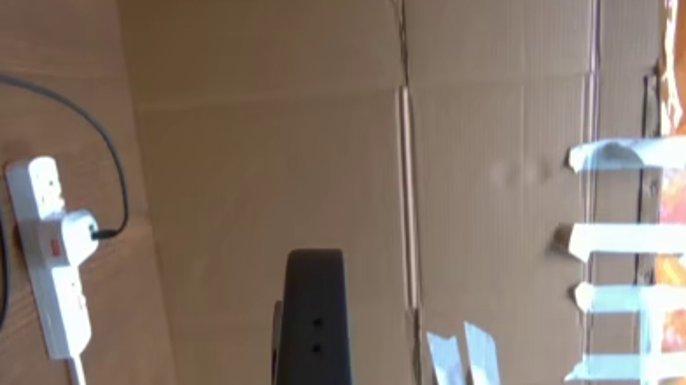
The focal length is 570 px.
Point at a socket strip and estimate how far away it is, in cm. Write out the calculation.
Location: (30, 174)
Edges: (29, 161), (71, 358)
Apparent size = sqrt((71 - 29)**2 + (358 - 161)**2) = 201 px
Physical size ~ 20.4 cm
Depth = focal length * physical size / apparent size = 570 * 20.4 / 201 = 57.9 cm
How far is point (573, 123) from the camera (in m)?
0.916
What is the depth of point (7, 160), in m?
0.538
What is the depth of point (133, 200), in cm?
88.5
